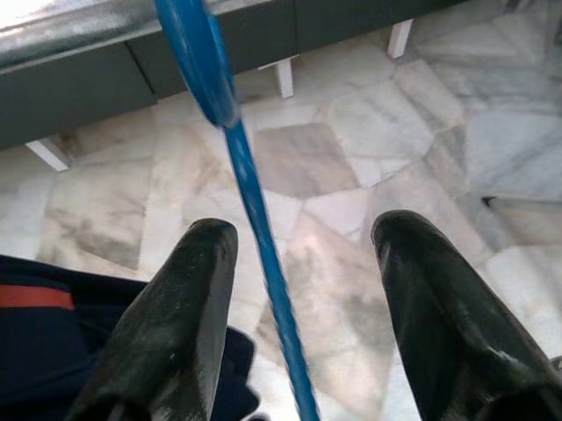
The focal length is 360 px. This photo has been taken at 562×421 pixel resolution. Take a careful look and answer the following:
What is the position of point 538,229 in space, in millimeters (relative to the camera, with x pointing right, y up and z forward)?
(631, -47, 884)

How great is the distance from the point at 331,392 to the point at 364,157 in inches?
23.90

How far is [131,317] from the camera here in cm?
6.0

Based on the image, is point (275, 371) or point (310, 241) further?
point (310, 241)

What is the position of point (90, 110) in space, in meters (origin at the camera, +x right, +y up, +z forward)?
(-0.462, 0.239, 0.849)

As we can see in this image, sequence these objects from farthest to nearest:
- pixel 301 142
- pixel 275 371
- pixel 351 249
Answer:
1. pixel 301 142
2. pixel 351 249
3. pixel 275 371

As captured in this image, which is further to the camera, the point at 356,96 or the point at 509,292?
the point at 356,96

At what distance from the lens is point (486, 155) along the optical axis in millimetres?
981

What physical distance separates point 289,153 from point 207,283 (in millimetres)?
994

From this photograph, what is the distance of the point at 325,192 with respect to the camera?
0.977 m

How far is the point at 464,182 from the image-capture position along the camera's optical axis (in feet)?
3.130

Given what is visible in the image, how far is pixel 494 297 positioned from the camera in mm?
64

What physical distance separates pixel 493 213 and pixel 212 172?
0.759 meters

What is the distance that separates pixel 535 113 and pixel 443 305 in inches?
48.03

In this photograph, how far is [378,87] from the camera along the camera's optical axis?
111.7 cm

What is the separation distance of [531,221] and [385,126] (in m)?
0.450

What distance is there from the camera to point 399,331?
0.083 meters

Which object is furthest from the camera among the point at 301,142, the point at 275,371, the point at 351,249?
the point at 301,142

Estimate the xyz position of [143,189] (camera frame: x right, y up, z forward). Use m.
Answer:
(-0.406, 0.059, 1.032)

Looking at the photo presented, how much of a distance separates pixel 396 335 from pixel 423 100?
3.704ft

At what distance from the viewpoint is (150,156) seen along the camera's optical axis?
1.079 m

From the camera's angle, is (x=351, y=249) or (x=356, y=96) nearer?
(x=351, y=249)

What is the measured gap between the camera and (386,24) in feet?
2.999
